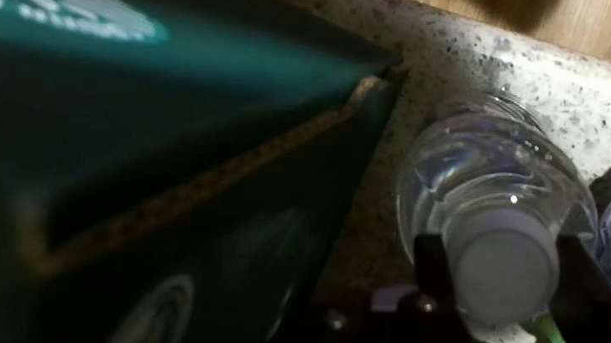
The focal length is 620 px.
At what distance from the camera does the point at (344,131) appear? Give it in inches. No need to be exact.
8 in
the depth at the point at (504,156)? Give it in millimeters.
191 mm
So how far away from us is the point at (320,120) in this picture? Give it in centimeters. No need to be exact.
16 cm
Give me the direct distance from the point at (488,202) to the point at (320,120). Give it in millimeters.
53 mm
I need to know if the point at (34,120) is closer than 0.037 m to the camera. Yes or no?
no
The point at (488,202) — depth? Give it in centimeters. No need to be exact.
17 cm
